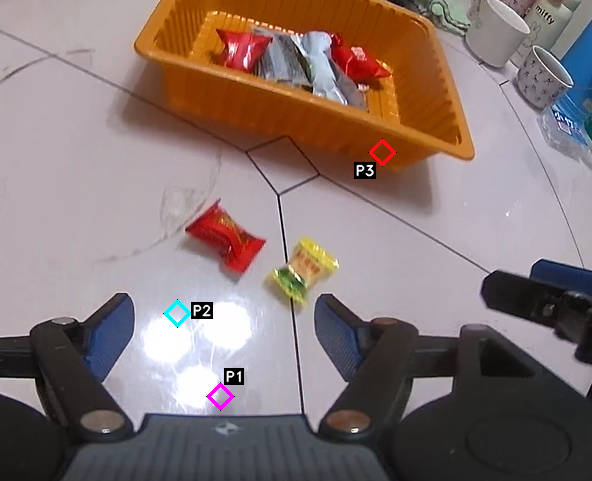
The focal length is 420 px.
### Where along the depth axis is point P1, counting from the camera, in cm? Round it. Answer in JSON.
{"estimate_cm": 24}

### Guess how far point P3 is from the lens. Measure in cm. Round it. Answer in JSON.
{"estimate_cm": 35}

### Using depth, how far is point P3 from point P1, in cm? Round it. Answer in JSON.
{"estimate_cm": 23}

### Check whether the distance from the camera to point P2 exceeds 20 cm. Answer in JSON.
{"estimate": true}

